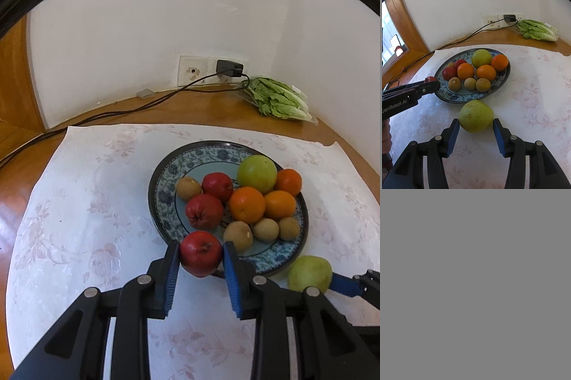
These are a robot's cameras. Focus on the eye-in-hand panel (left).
* **the red apple at pixel 200,252 est. width:** 1.1 inches
* **nearer to lens (the patterned plate at pixel 163,198 / the red apple at pixel 200,252):** the red apple
